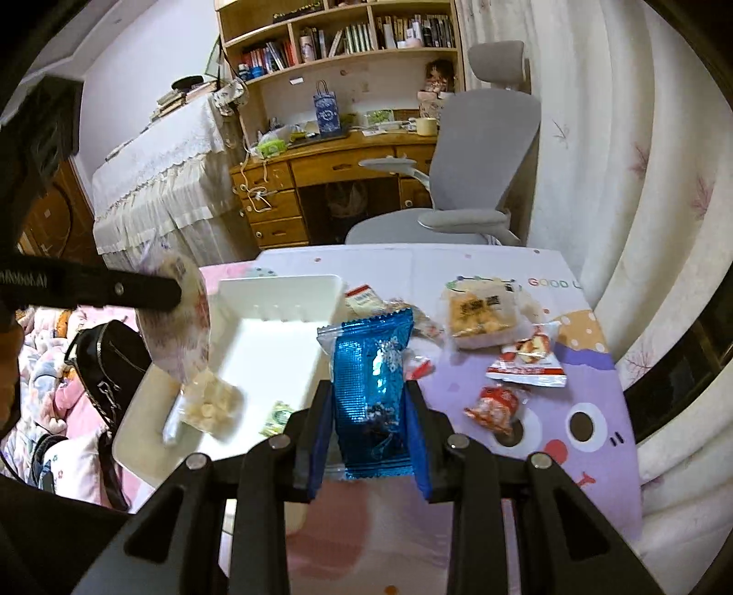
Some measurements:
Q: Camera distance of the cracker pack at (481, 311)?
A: ~32.9 centimeters.
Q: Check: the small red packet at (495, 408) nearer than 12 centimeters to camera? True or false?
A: False.
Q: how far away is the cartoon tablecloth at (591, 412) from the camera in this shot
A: ~25.3 centimeters.
